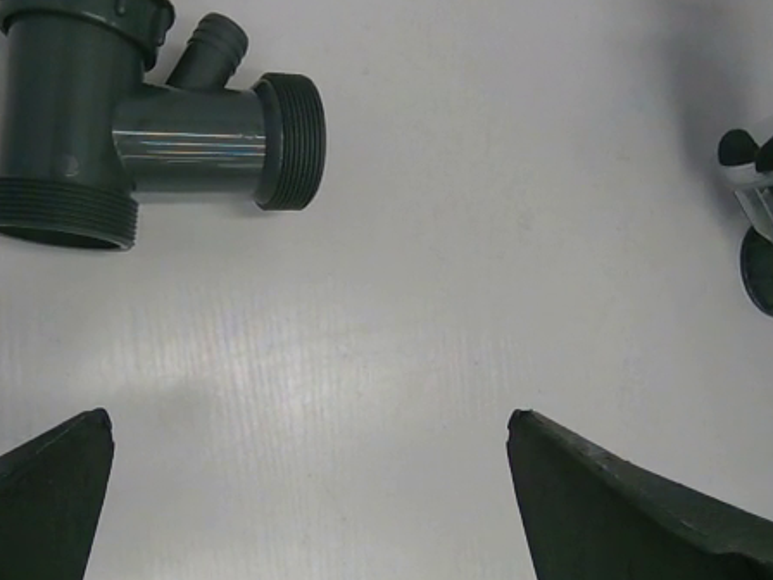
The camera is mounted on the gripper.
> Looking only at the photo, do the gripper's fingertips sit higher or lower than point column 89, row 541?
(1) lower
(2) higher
(2) higher
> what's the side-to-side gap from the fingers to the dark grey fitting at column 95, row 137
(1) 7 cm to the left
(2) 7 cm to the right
(1) 7 cm to the left
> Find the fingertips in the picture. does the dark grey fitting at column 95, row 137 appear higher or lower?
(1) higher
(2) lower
(1) higher
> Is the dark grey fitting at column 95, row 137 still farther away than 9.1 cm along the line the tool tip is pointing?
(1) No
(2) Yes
(2) Yes
